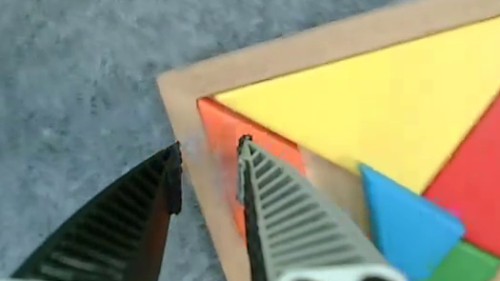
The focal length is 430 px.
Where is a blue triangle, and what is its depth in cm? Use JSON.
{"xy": [413, 231], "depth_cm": 12.6}
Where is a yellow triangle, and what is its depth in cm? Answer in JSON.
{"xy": [392, 109], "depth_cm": 12.4}
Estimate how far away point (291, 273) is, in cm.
7.6
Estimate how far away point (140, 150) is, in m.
0.145
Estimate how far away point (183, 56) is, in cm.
13.5
